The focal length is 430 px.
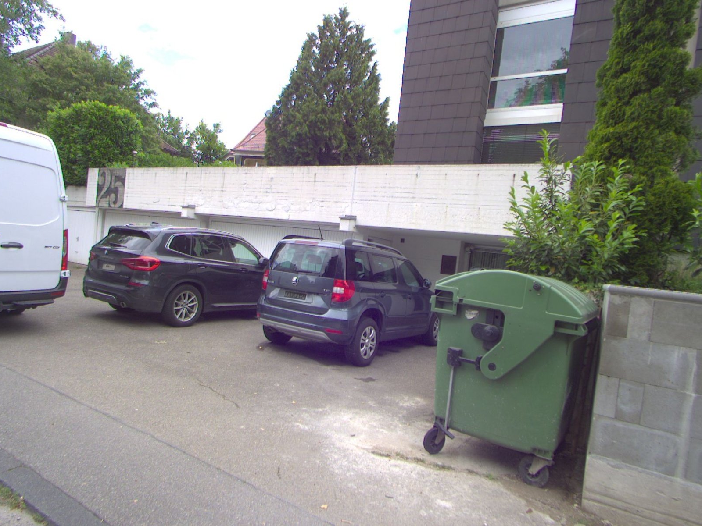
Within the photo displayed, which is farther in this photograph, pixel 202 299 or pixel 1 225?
pixel 202 299

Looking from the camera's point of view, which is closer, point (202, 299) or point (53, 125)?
point (202, 299)

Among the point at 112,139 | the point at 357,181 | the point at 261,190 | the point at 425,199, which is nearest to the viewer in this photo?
the point at 425,199

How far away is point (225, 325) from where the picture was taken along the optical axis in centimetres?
784

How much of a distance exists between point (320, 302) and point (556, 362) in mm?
3278

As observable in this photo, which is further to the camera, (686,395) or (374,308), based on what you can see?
(374,308)

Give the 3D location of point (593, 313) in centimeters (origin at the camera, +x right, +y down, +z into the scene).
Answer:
(170, 34, 311)

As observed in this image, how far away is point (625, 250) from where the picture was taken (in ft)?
13.3

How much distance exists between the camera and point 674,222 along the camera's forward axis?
426 cm

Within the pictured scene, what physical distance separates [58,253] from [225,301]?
2.80 m

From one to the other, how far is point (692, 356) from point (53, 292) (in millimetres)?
6866

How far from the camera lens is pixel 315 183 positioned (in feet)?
34.4

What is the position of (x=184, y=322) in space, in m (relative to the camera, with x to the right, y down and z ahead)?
(-2.79, 0.97, 7.11)

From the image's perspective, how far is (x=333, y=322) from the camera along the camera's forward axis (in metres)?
5.55

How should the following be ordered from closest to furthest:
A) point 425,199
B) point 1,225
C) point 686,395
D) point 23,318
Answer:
point 686,395 → point 1,225 → point 23,318 → point 425,199

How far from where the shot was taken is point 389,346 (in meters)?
7.60

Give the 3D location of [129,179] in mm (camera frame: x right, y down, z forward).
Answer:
(-7319, -2661, 14091)

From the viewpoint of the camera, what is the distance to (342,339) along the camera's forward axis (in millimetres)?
5598

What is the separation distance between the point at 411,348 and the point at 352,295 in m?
2.53

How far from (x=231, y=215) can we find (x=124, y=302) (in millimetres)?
5592

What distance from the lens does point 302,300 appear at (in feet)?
19.2

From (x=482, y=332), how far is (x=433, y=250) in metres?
8.39

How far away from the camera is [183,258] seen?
7179 mm
